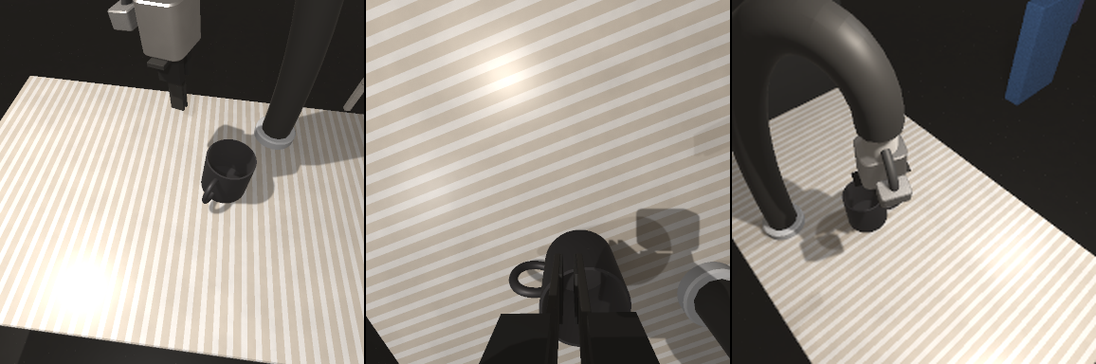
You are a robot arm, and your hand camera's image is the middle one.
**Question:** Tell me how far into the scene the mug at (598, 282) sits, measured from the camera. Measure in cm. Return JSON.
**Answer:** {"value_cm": 30.8}

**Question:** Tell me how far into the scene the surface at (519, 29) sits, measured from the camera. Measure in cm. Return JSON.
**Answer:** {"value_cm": 25.3}

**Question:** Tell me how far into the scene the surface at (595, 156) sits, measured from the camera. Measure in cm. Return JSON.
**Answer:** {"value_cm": 27.7}

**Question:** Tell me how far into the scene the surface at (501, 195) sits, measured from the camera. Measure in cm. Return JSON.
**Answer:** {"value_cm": 29.5}

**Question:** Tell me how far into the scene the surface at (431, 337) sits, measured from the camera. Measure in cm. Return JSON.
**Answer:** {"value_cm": 34.6}

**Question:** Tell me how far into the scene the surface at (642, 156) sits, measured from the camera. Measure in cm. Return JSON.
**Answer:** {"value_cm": 27.3}

